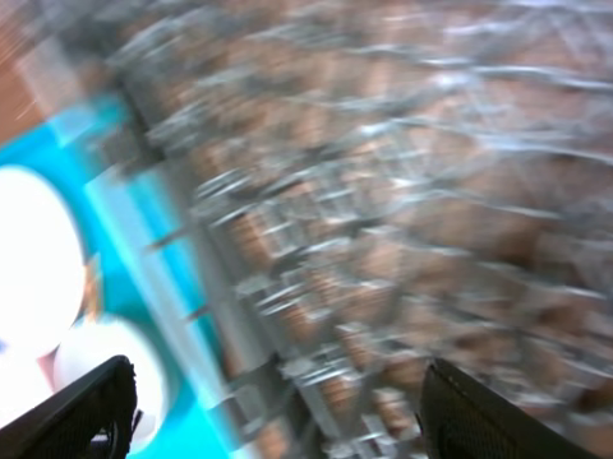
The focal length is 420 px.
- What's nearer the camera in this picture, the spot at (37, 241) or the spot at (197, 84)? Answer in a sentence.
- Comparing the spot at (37, 241) and the spot at (197, 84), the smaller distance from the camera belongs to the spot at (197, 84).
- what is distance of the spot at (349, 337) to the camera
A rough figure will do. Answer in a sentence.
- The spot at (349, 337) has a depth from the camera of 0.32 m.
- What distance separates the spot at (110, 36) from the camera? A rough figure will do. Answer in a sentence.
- Looking through the camera, the spot at (110, 36) is about 0.31 m away.
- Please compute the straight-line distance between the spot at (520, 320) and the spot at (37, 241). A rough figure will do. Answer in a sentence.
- Going straight from the spot at (520, 320) to the spot at (37, 241) covers 0.45 m.
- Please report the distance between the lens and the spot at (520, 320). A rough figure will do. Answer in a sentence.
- Relative to the camera, the spot at (520, 320) sits at a depth of 0.28 m.
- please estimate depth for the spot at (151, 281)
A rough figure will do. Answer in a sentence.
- In camera coordinates, the spot at (151, 281) has a depth of 0.25 m.
